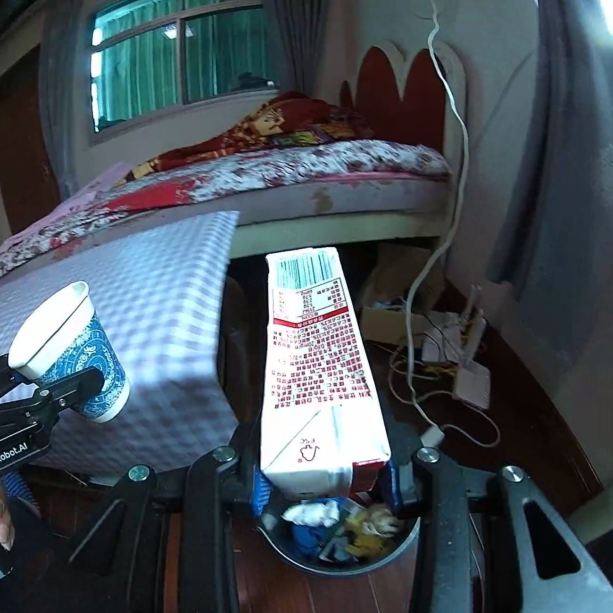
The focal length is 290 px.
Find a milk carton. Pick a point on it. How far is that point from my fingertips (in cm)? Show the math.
Where the fingertips would meet: pixel (325, 405), depth ≈ 12.9 cm
Milk carton: pixel (320, 373), depth ≈ 9.2 cm
Ahead = object depth - fingertip depth = 9.2 - 12.9 = -3.7 cm
Right of the fingertips ≈ -0.2 cm
Down from the fingertips ≈ -2.1 cm
Total distance = √(ahead² + right² + down²) = √((-3.7)² + (-0.2)² + (-2.1)²) = 4.3 cm
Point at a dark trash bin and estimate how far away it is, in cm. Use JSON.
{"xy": [344, 552], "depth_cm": 37.1}
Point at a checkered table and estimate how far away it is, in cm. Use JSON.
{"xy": [155, 320], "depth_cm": 30.6}
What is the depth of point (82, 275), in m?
0.465
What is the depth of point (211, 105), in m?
1.539
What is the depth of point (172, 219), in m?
0.688
